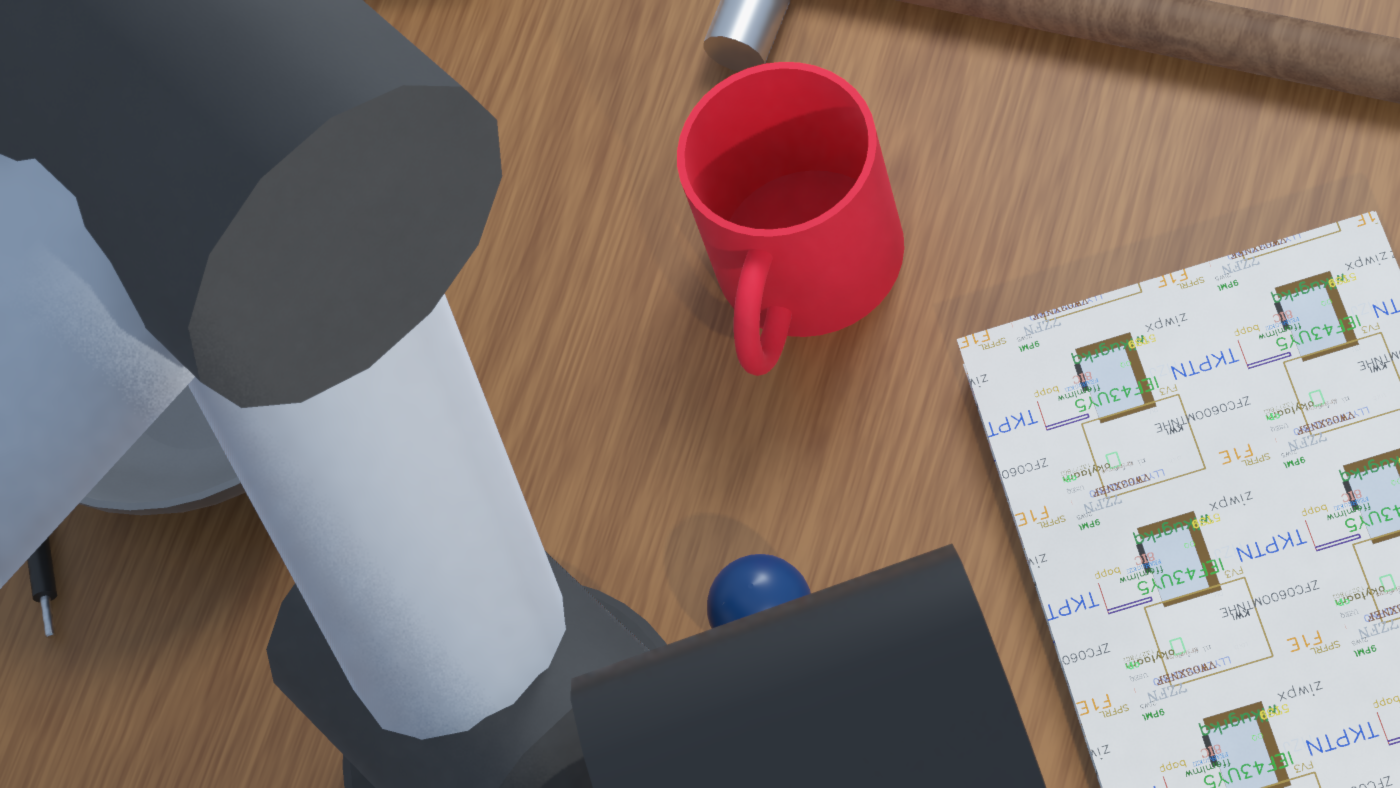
The distance from the camera to pixel (431, 89) is 2.7 feet.
Seen from the camera, the plug at (43, 583) lies at a depth of 4.3 feet.
Of the pair pixel (611, 18) and pixel (654, 729), the one farther out is pixel (611, 18).
